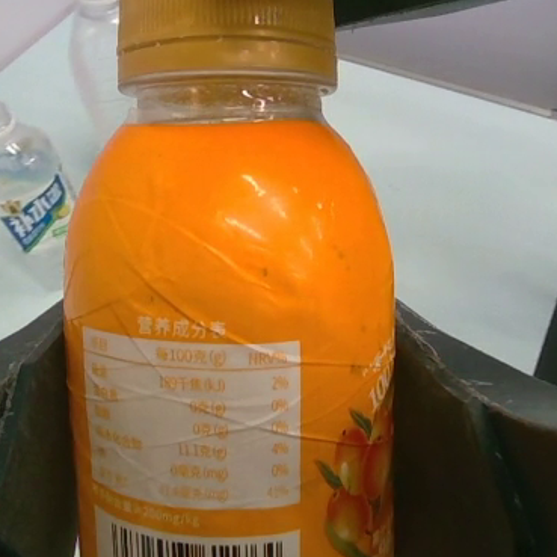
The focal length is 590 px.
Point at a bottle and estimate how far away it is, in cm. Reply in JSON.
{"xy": [228, 298], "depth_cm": 8.6}
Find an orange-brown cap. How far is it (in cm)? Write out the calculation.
Position in the image: (195, 20)
Edges: (119, 25), (332, 24)
Apparent size = √((332 − 119)² + (25 − 24)²) = 213 px
Physical size ≈ 3.7 cm
Distance = focal length × physical size ÷ apparent size = 590 × 3.7 ÷ 213 = 10.2 cm
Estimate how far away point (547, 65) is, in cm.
67.4
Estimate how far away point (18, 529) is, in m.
0.08
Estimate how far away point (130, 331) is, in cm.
9.0
